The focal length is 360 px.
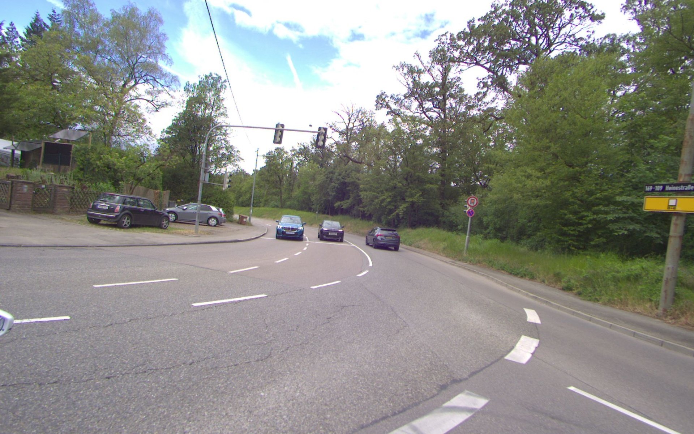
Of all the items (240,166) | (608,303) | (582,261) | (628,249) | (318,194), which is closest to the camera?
(608,303)

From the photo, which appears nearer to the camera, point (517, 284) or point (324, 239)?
point (517, 284)

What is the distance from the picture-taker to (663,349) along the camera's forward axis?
6.37 meters

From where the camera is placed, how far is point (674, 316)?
329 inches

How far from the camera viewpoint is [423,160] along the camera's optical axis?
3765cm

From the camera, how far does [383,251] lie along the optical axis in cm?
2173

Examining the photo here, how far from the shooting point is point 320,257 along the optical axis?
48.9ft

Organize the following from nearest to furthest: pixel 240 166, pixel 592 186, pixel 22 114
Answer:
pixel 592 186 → pixel 22 114 → pixel 240 166

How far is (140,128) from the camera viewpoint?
29803 millimetres

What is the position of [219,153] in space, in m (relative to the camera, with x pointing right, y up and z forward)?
(-13.67, 7.46, 37.89)

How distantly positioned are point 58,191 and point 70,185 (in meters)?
4.06

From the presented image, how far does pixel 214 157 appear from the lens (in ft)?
119

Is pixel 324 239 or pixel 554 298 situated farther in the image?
pixel 324 239

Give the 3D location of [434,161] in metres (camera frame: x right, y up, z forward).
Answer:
(9.54, 6.94, 39.49)

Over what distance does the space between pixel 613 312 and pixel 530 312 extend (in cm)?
235

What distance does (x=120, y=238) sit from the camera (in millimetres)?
12207

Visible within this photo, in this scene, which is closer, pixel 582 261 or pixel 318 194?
pixel 582 261

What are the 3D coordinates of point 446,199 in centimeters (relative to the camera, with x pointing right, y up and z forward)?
(1213, 326, 4407)

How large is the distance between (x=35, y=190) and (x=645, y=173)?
24238 millimetres

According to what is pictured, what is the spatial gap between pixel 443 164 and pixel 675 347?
3559cm

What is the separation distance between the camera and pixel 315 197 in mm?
67665

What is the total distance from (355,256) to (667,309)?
35.8ft

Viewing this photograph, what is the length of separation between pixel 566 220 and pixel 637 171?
295cm
